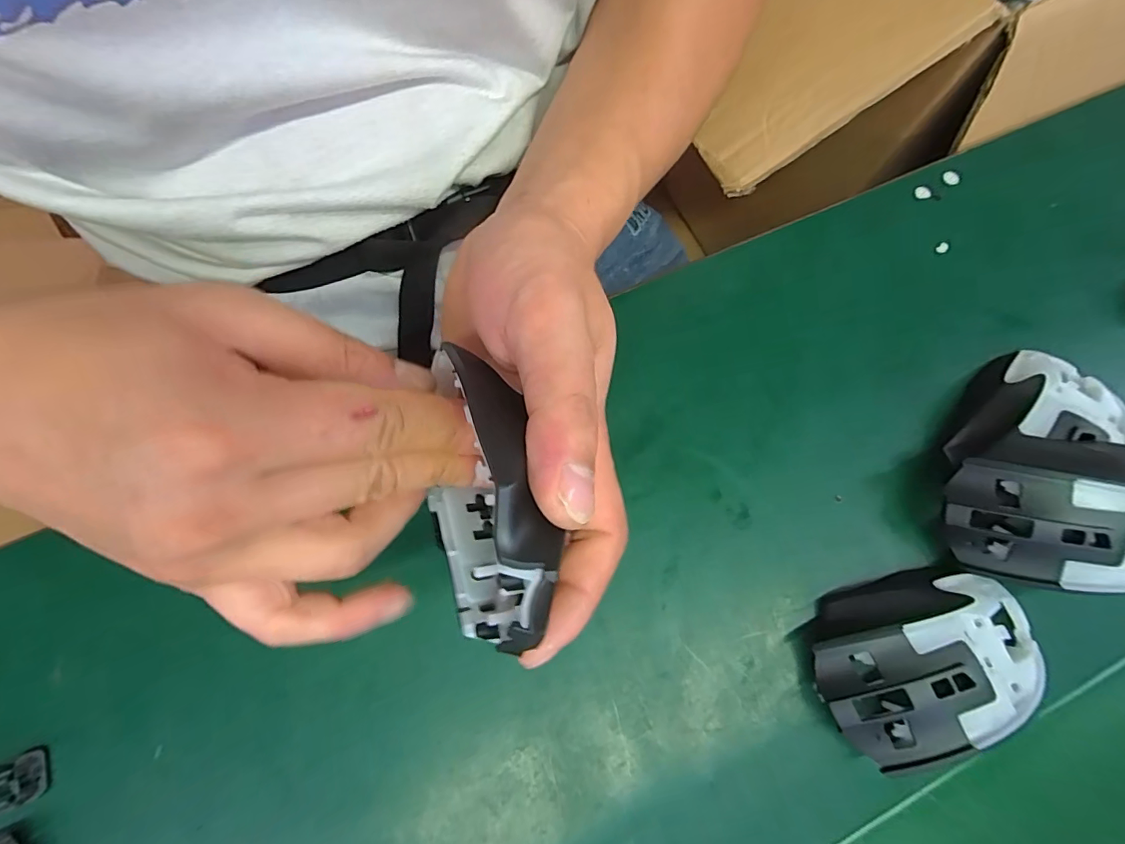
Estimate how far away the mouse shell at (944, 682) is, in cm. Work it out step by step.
Endpoints: (813, 669), (1046, 669)
Real span ~ 11.0 cm
Span in the image = 1046 - 813 = 233 px
Focal length ~ 490 px
Distance = focal length * real span / span in the image = 490 * 11.0 / 233 = 23.1 cm
